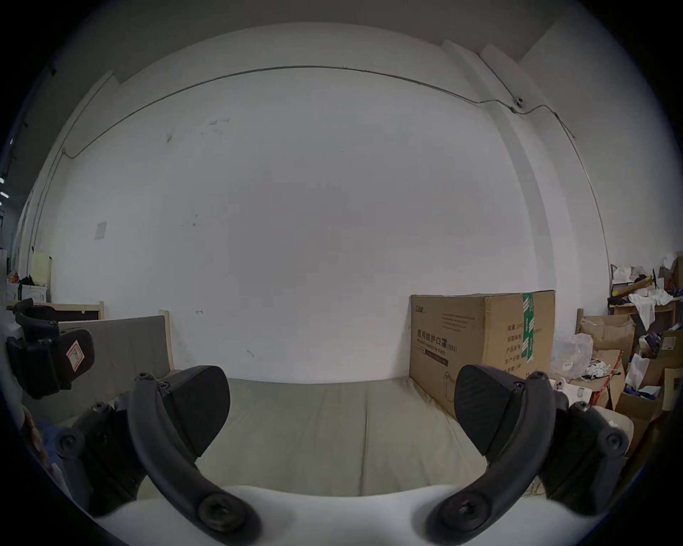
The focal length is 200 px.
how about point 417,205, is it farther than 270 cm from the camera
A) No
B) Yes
A
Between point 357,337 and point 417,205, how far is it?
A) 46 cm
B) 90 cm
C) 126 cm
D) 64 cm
B
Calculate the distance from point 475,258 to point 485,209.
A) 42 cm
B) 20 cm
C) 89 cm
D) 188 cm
A
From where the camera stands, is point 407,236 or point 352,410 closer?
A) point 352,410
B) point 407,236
A
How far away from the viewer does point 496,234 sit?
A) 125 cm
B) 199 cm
A
